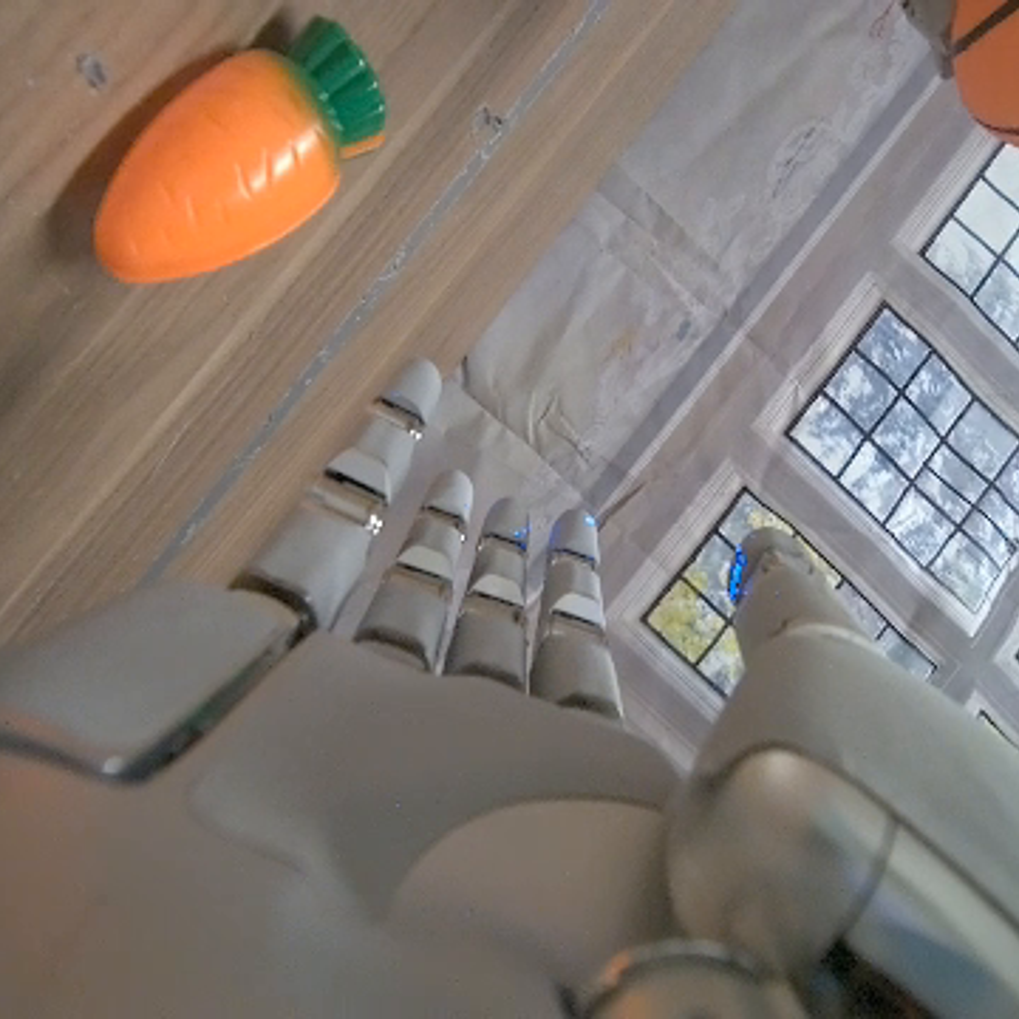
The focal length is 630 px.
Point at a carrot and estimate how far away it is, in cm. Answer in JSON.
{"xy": [227, 174], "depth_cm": 16.6}
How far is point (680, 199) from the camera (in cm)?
63.5
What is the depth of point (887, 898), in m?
0.049
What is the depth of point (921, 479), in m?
0.641
